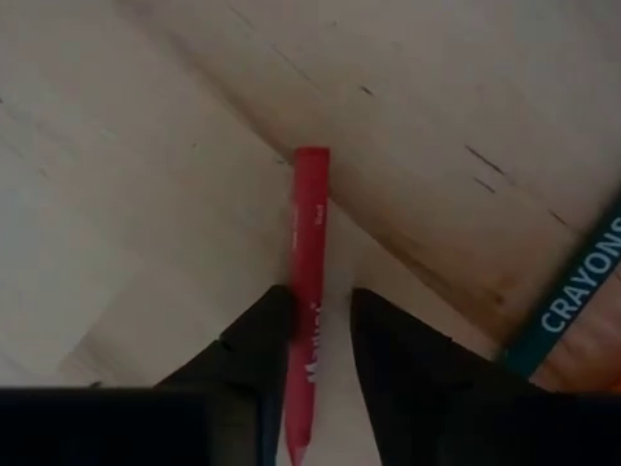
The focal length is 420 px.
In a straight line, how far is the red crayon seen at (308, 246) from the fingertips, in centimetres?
About 2.1 cm
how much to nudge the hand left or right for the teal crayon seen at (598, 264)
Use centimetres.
6.2 cm to the right
